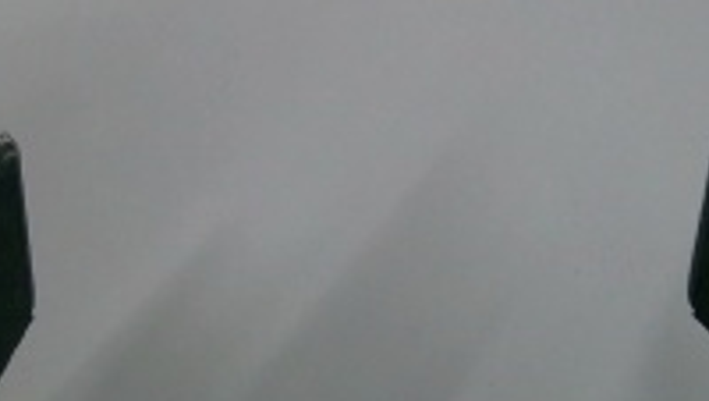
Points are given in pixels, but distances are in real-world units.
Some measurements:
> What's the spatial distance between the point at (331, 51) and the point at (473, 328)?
It comes to 6.3 centimetres.
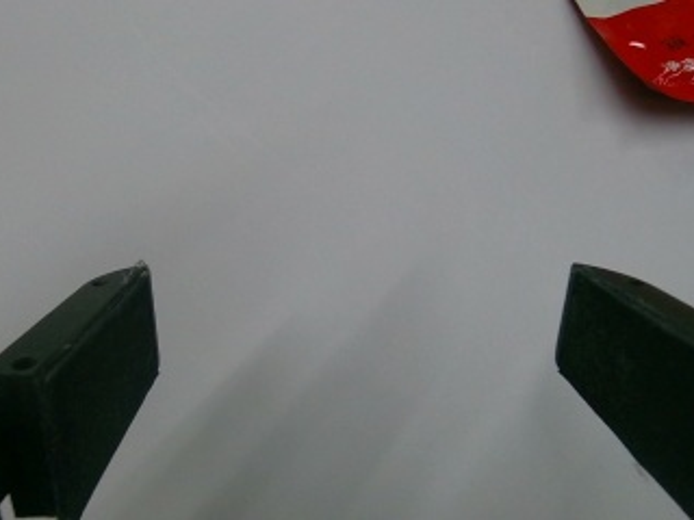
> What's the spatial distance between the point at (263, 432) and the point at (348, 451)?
It comes to 2.3 centimetres.
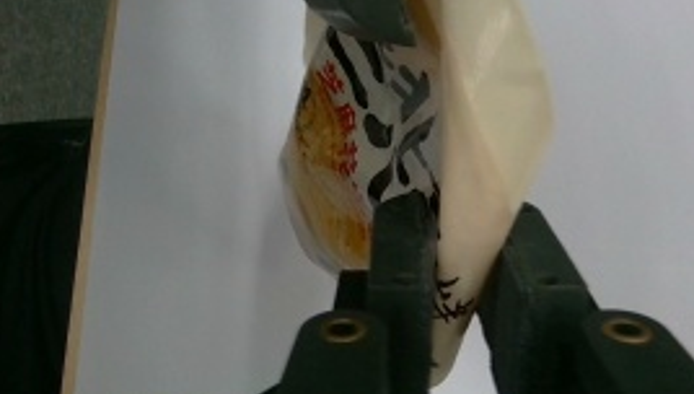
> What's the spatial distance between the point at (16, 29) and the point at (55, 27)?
It comes to 5.8 centimetres.
